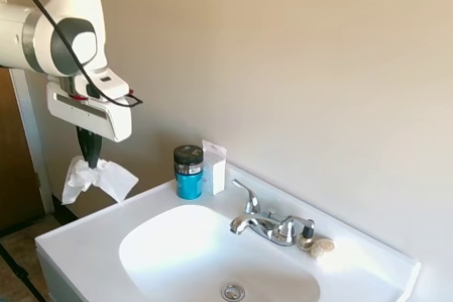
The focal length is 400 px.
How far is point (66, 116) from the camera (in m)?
0.802
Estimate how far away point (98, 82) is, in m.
0.708
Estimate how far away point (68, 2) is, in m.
0.619
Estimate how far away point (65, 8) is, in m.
0.610
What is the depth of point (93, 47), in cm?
65.2
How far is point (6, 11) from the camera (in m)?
0.597
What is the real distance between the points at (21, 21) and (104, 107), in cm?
18.1
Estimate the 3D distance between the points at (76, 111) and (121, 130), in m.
0.111
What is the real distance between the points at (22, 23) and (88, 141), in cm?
26.4
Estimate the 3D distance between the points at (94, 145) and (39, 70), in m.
0.212
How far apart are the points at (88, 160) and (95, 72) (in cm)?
19.9
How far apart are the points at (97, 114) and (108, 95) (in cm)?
6.2
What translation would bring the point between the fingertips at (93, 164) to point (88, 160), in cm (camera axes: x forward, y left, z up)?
-1.6, 0.6, 0.7
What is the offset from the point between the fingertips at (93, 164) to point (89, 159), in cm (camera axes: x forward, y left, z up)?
-2.0, 0.2, 0.8
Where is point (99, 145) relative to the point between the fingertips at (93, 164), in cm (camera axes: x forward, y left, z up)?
-2.9, -2.2, 3.5
